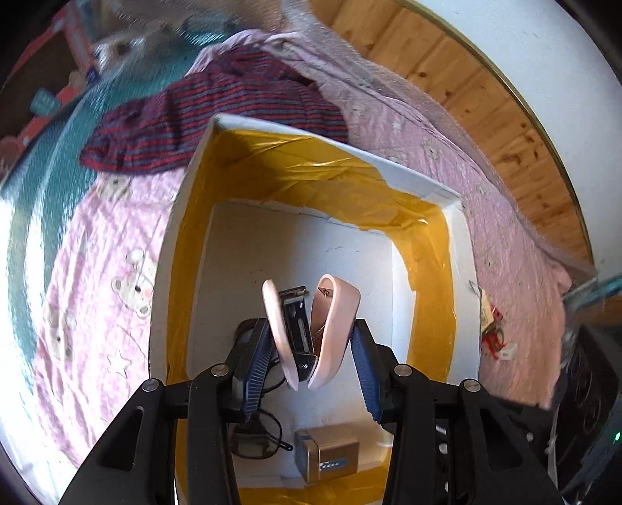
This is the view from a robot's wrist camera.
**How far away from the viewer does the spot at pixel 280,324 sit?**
I'd estimate 102 mm.

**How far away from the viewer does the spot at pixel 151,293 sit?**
I'd estimate 194 mm.

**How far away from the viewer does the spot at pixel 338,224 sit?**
I'd estimate 280 mm.

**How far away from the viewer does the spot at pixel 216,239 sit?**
I'd estimate 226 mm.

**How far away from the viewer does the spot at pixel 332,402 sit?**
I'd estimate 227 mm.

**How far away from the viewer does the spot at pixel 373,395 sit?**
I'd estimate 75 mm.

